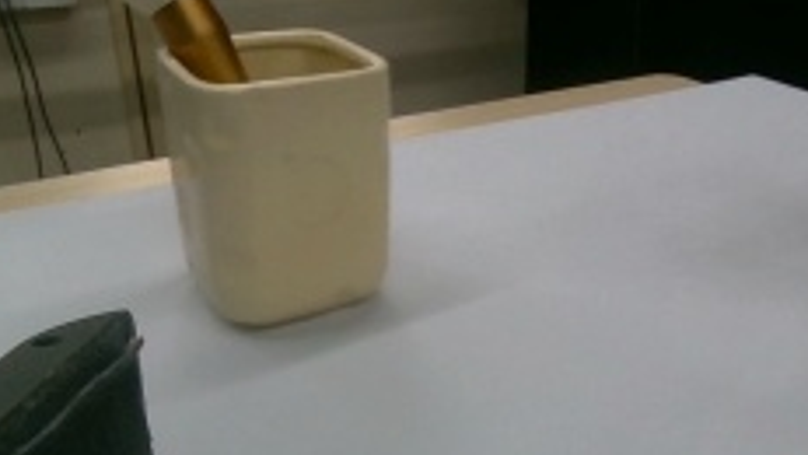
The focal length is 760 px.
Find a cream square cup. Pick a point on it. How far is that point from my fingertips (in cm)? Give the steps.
Where the fingertips would meet: at (482, 341), depth: about 11.4 cm
Cream square cup: at (278, 138), depth: about 28.9 cm
Forward = object depth - fingertip depth = 28.9 - 11.4 = 17.5 cm
Right of the fingertips: about -6.3 cm
Down from the fingertips: about -6.5 cm
Distance = sqrt(forward^2 + right^2 + down^2) = sqrt(17.5^2 + (-6.3)^2 + (-6.5)^2) = 19.7 cm
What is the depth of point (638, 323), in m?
0.346
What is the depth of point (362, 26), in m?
1.706
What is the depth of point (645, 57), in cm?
156.8
